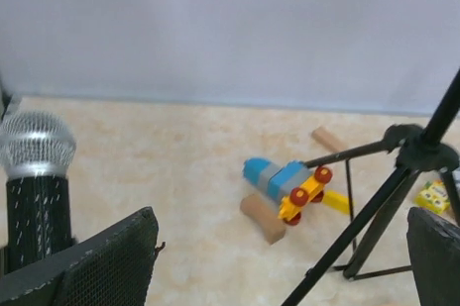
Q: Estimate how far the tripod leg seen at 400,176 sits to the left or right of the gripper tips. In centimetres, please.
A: 11.2 right
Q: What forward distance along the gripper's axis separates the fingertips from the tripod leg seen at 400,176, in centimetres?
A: 17.2
